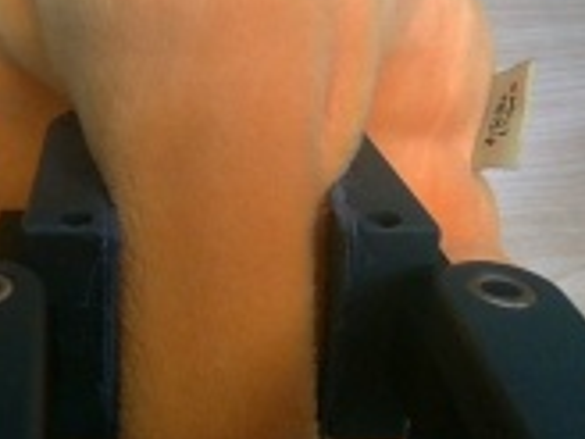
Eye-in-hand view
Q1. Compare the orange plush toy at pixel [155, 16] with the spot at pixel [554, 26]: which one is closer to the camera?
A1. orange plush toy at pixel [155, 16]

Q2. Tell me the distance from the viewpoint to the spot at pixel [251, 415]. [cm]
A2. 8.4

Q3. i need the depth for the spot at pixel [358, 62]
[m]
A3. 0.090

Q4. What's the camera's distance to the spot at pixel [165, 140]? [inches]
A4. 3.2

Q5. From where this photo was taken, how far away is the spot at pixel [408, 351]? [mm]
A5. 84

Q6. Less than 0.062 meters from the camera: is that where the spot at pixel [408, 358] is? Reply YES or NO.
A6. NO

